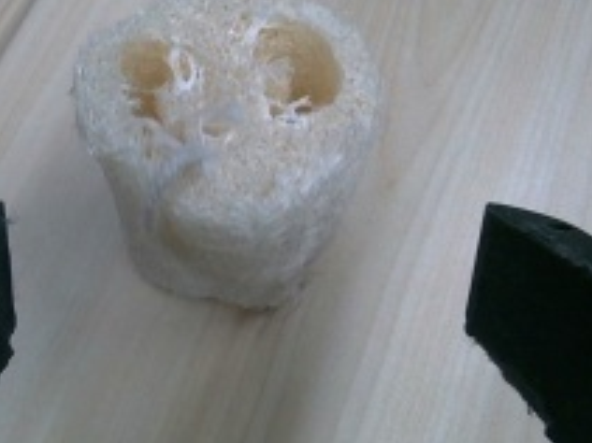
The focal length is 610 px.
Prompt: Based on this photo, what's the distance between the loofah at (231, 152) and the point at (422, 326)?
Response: 10.6 cm

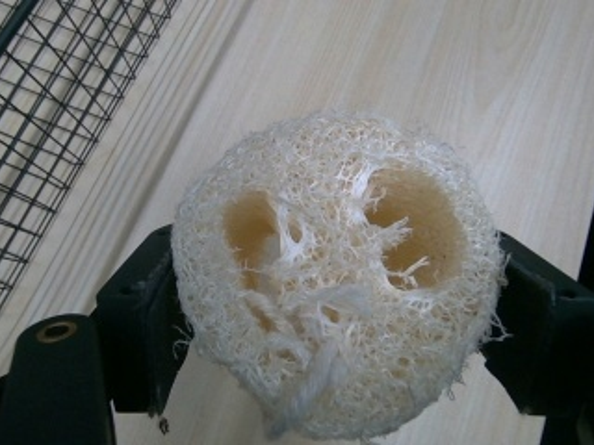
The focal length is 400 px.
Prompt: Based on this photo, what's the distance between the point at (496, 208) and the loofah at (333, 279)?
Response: 17.4 cm

